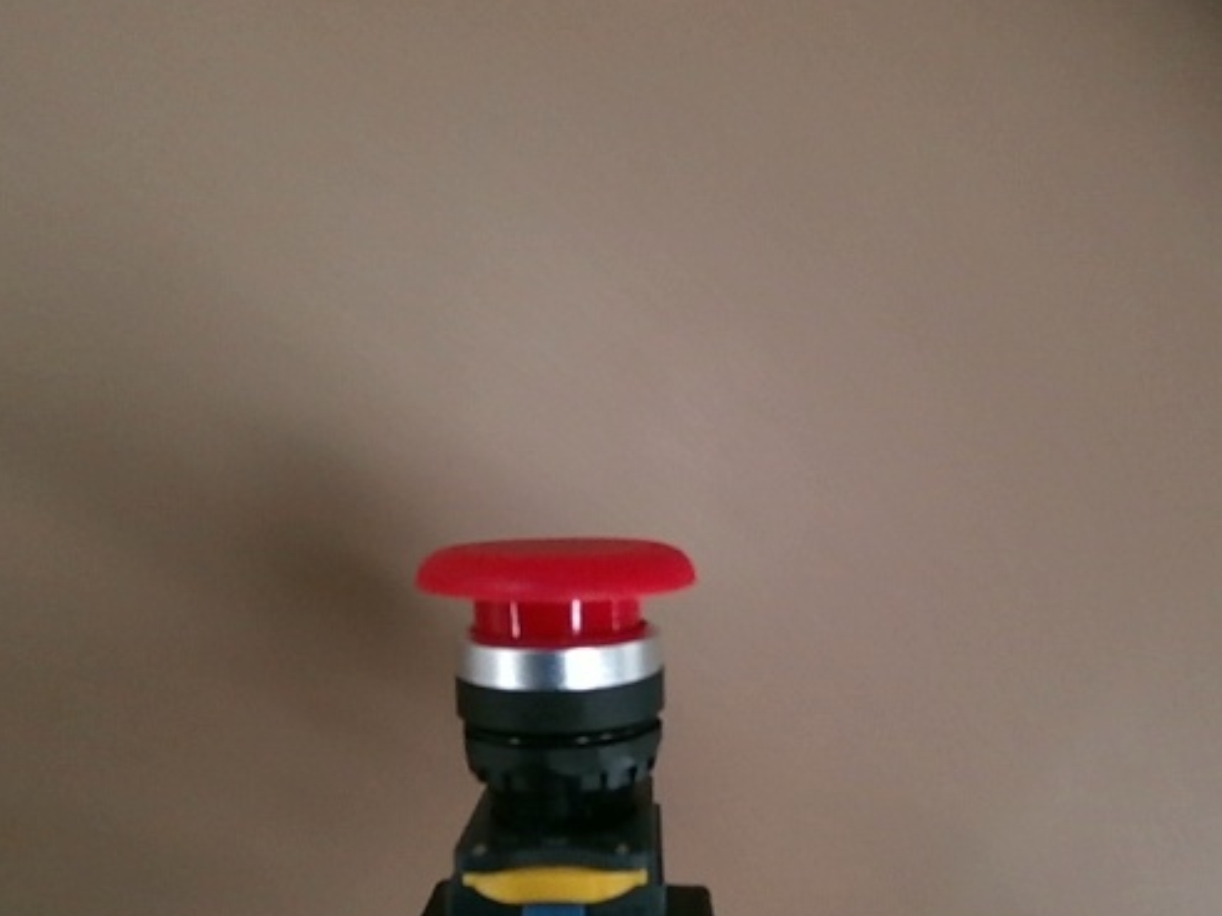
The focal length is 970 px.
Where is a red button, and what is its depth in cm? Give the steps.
Location: (543, 591)
Opposite edges: (426, 592), (673, 592)
Span in the image = 673 - 426 = 247 px
Actual span ≈ 3.4 cm
Distance from the camera = focal length * actual span / span in the image = 970 * 3.4 / 247 = 13.4 cm
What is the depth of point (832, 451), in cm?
33.9
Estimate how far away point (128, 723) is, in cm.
31.4
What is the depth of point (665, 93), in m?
0.308
